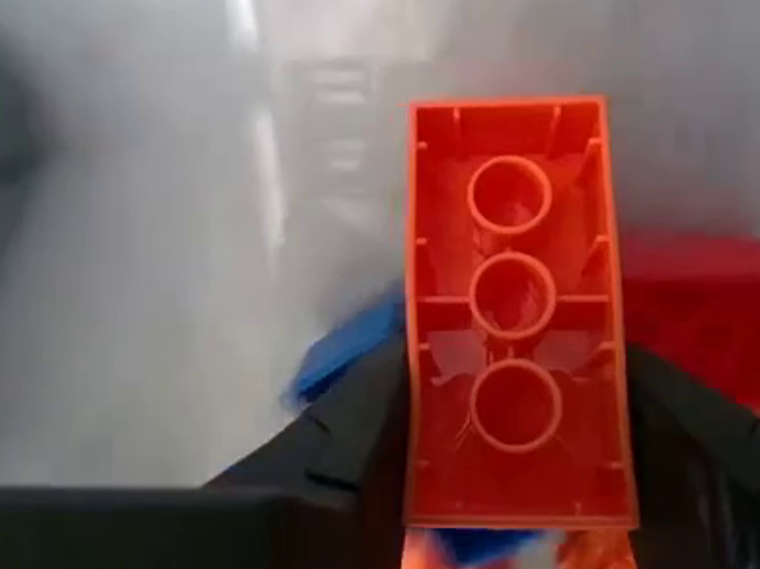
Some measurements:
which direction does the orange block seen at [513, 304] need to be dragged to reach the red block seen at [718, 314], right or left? Right
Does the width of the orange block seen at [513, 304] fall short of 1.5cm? No
